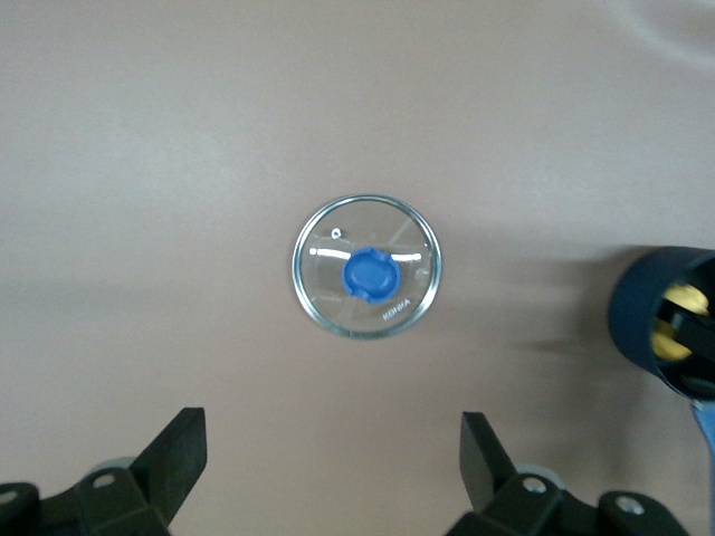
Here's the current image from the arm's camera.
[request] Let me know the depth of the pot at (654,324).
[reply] 49.3 centimeters
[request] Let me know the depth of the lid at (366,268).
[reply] 45.3 centimeters
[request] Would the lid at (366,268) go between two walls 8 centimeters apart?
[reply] No
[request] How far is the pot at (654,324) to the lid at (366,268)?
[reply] 33.9 centimeters
